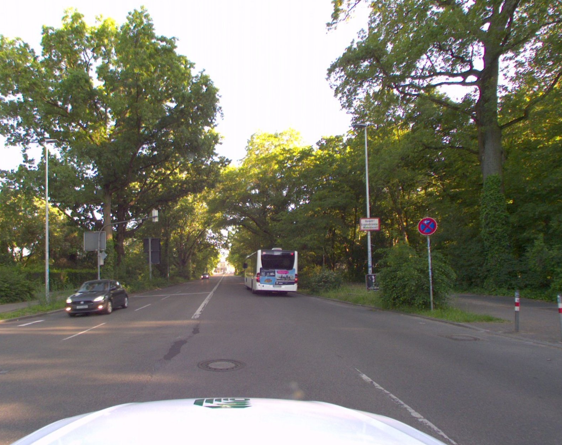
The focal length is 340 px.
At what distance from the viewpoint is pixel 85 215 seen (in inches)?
1101

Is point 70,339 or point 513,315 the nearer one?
point 70,339

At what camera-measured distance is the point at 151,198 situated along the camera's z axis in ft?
98.0

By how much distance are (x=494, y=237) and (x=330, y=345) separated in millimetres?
15181

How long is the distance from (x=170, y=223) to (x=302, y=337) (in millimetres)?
43045

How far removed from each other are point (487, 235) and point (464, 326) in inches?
422

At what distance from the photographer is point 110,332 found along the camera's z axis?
27.8 ft

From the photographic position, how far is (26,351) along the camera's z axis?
6108mm

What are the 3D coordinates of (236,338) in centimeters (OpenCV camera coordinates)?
(-103, 258, 750)

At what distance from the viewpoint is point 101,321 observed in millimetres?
10795

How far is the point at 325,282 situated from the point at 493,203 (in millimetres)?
9172

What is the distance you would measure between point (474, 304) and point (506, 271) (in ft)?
14.7

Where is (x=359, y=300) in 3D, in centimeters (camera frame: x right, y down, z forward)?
(351, 365, 1677)

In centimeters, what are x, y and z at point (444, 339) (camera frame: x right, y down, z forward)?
(344, 253, 799)

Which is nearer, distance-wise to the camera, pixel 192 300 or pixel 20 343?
pixel 20 343

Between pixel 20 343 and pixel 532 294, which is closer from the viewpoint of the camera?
pixel 20 343

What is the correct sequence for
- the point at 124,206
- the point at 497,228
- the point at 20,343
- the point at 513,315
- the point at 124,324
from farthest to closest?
the point at 124,206 → the point at 497,228 → the point at 513,315 → the point at 124,324 → the point at 20,343

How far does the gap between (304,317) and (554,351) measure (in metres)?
5.98

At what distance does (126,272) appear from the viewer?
2815 cm

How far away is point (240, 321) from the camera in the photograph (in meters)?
10.2

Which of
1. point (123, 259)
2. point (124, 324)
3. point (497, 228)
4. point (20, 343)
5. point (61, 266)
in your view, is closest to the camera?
point (20, 343)

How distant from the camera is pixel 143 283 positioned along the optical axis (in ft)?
99.4

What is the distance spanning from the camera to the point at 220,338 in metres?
7.65
